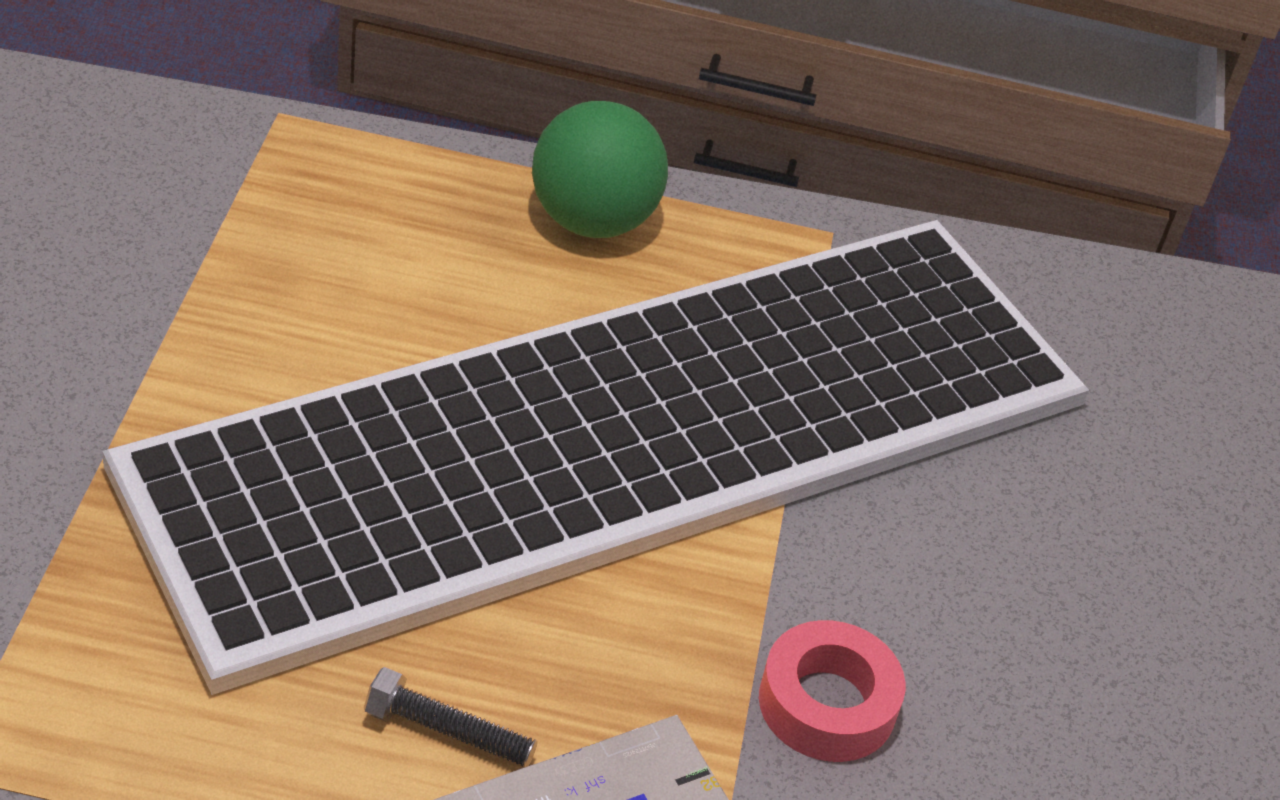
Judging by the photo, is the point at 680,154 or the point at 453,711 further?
the point at 680,154

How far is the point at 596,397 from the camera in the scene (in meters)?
0.95

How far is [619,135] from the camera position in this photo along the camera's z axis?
1.00 metres

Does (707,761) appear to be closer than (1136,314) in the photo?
Yes

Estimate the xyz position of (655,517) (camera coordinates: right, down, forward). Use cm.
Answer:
(0.7, 5.0, 90.4)

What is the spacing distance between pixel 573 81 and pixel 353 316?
3.896ft

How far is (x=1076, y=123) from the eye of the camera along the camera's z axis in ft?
6.23

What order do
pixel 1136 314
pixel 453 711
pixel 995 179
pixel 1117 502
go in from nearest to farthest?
pixel 453 711
pixel 1117 502
pixel 1136 314
pixel 995 179

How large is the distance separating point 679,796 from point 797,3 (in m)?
1.41

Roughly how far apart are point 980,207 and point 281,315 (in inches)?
50.23

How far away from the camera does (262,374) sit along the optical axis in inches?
37.55

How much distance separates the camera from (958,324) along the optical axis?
3.319ft

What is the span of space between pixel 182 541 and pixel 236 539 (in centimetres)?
2.2

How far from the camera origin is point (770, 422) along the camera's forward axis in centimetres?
94.9

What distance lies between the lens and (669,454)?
92.7 centimetres

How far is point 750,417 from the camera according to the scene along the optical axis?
0.95 m

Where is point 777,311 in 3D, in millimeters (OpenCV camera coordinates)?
(65, -42, 1002)
